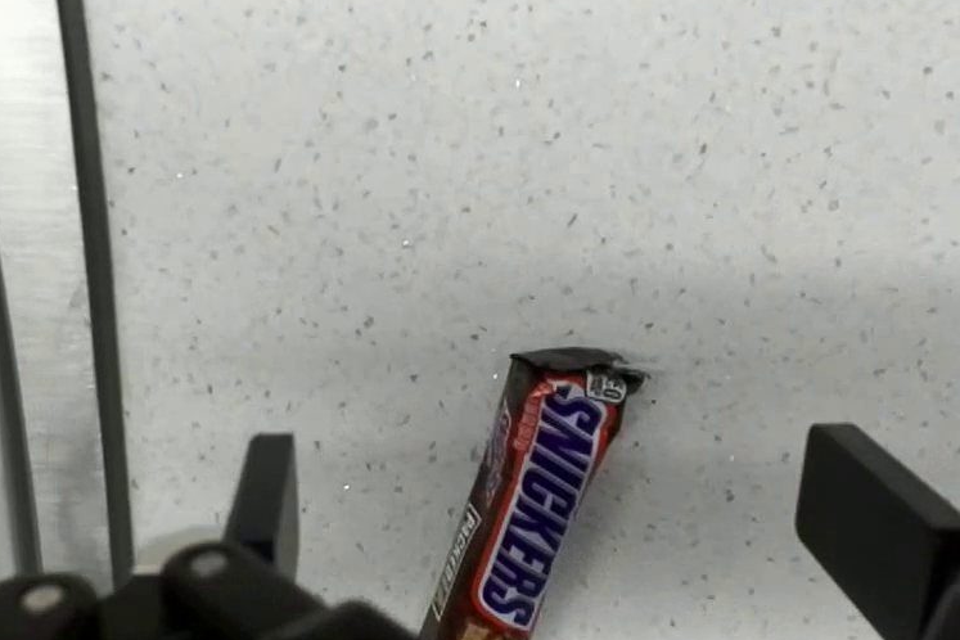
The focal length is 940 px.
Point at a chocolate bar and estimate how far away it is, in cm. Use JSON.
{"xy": [572, 383], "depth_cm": 25.6}
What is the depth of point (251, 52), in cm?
25.1
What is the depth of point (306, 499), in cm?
29.0
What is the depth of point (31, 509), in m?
0.289
